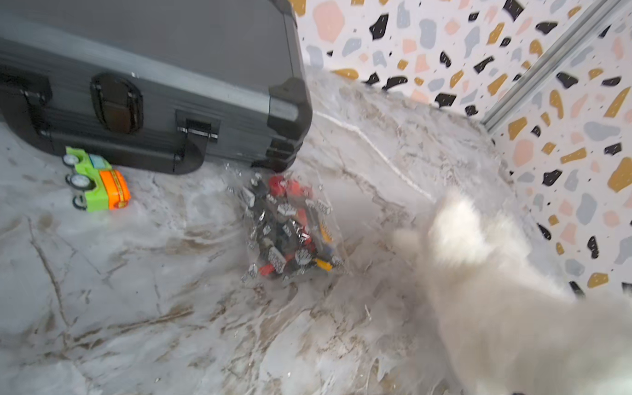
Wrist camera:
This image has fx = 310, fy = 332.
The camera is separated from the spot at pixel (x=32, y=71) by 26 centimetres.
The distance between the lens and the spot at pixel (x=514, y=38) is 64 centimetres.
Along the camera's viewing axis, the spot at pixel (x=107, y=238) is 28 centimetres out.
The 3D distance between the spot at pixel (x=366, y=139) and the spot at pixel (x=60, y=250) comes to 40 centimetres.
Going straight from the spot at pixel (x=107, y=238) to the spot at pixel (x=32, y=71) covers 12 centimetres.
